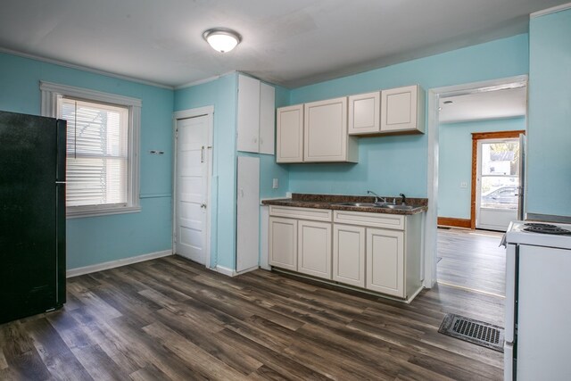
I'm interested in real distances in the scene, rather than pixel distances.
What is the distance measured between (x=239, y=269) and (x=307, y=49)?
2.74 metres

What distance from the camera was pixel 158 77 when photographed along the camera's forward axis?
4.16 metres

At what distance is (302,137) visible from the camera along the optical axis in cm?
401

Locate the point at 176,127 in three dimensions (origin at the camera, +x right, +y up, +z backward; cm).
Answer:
(-170, 98, -468)

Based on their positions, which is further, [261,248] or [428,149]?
[261,248]

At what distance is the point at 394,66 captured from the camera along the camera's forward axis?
3590mm

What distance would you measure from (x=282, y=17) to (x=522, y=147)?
3.48m

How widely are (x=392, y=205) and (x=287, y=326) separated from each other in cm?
183

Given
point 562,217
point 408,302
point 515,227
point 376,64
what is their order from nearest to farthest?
point 515,227
point 562,217
point 408,302
point 376,64

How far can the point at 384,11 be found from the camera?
2.42 m

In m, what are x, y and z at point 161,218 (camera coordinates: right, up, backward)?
(-1.91, -0.43, -4.65)

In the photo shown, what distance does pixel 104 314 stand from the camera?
2.75 m

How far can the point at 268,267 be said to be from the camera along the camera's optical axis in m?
4.09

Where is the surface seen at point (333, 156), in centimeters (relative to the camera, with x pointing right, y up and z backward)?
(59, 42, -374)

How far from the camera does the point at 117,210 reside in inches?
162

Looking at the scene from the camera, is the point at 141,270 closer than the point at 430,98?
No

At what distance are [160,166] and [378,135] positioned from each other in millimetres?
3208

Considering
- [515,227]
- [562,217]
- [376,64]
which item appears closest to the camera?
[515,227]

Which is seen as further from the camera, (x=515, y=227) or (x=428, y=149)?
(x=428, y=149)

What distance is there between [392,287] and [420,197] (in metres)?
1.10

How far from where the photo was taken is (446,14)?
97.8 inches

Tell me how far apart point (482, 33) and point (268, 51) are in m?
2.05

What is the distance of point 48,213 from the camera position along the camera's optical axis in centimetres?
273
